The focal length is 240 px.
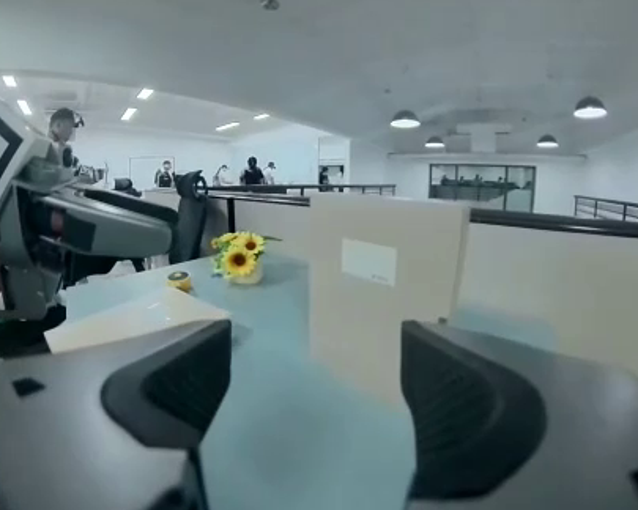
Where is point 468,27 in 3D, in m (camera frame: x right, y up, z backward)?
(2.243, 3.136, -2.063)

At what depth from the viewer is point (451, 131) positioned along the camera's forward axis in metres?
5.22

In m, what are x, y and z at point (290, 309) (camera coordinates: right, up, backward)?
(-0.076, -0.149, -0.649)

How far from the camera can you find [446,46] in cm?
256.5

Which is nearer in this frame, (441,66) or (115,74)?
(115,74)

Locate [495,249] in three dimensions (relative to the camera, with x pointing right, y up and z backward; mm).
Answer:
(485, -5, -574)

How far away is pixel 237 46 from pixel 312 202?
3.22 metres

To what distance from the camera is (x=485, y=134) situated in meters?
4.73

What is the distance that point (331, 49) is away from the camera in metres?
2.91

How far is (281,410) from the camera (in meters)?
0.35

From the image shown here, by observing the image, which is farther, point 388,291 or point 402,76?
point 402,76

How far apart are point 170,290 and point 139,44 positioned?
107.10 inches

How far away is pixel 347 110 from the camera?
4235 millimetres

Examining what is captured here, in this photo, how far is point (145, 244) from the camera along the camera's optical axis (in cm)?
14.6

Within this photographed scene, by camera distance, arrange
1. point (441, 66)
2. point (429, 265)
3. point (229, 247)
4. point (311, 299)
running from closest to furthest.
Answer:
point (429, 265) < point (311, 299) < point (229, 247) < point (441, 66)

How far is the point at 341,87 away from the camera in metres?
3.81

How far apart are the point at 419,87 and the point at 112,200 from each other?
5.49 m

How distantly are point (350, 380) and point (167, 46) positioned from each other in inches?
123.98

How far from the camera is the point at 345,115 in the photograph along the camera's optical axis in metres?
4.26

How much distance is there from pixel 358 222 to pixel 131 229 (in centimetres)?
27.3

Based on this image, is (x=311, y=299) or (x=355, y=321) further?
(x=311, y=299)

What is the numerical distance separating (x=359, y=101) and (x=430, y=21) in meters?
2.43

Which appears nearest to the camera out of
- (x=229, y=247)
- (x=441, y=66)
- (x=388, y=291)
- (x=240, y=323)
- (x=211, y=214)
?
(x=388, y=291)
